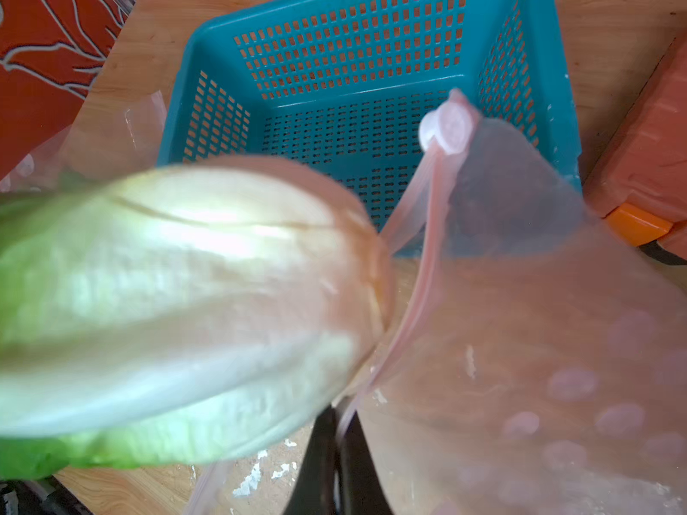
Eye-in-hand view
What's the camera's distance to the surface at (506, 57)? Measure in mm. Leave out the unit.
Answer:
259
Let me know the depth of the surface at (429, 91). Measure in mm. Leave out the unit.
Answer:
348
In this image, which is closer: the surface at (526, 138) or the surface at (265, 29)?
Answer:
surface at (526, 138)
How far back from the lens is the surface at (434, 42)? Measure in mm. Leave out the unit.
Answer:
312
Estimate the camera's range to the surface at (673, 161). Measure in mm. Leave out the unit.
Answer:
221
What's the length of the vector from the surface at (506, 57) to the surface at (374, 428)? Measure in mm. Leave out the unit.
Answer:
332
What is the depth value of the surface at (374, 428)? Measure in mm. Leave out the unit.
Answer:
261
